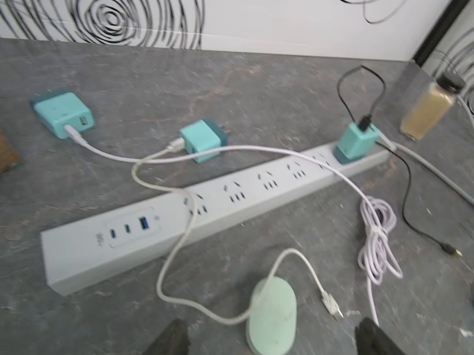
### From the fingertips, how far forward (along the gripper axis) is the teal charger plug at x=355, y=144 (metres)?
About 0.223 m.

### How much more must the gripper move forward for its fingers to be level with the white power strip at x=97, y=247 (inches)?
3.7 in along the approach axis.

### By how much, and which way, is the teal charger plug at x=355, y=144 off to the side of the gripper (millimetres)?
102 mm to the right to line up with the teal charger plug at x=355, y=144.

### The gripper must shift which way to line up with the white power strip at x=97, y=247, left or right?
Easy: left.

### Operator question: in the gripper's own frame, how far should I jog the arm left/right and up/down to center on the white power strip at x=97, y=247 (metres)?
The sideways and vertical offset from the gripper's axis to the white power strip at x=97, y=247 is 0.139 m to the left and 0.044 m down.

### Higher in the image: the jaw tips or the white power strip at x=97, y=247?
The white power strip at x=97, y=247 is higher in the image.

